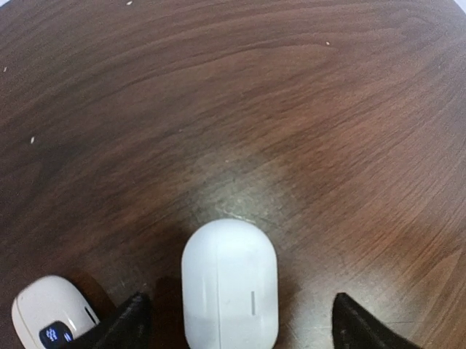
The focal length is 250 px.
What is the two-direction offset between the gripper axis and the white charging case @ [228, 261]?
[A] left by 0.5 cm / down by 2.3 cm
[B] left by 0.5 cm / up by 2.3 cm
B
The white charging case @ [228, 261] — how far ahead of the fingertips along the approach axis, in cm?
0.6 cm.
